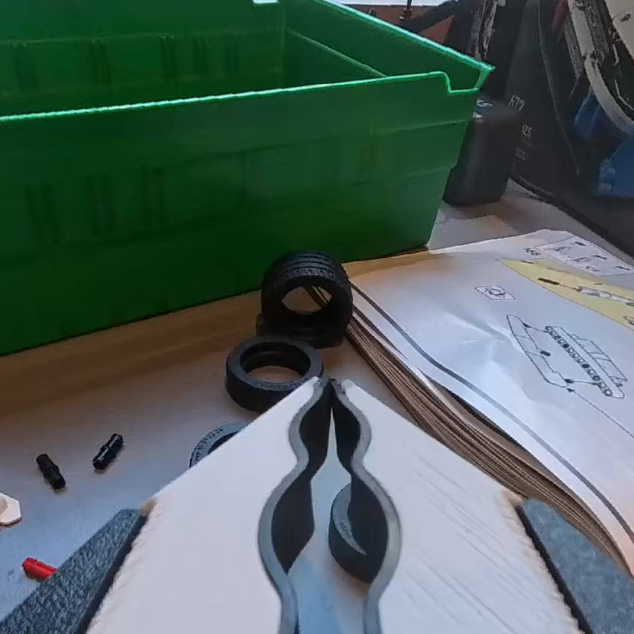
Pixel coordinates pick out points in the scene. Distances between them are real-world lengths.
distance from the spot at column 374, row 165 to the spot at column 177, row 629 is roughly 0.308 meters
From the lens, the spot at column 86, row 85 is about 0.453 meters away.
Straight-line distance, the spot at column 242, row 502 to the spot at column 528, row 388: 0.183 meters.
